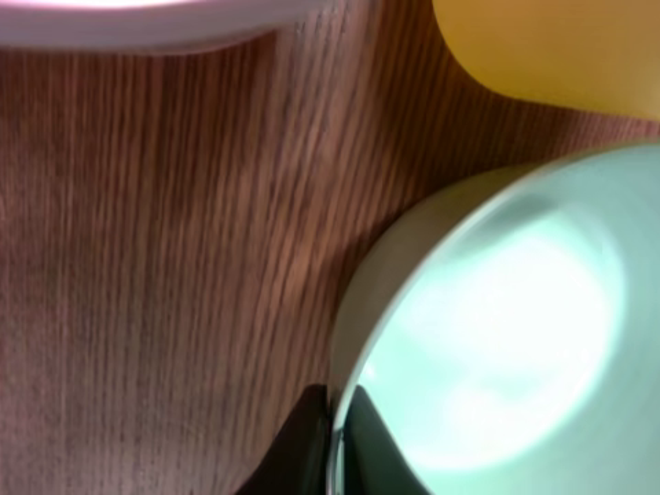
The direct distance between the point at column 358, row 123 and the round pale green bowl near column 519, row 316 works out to 7.4cm.
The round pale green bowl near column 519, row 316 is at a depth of 13.1cm.
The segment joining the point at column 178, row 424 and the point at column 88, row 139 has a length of 7.7cm.
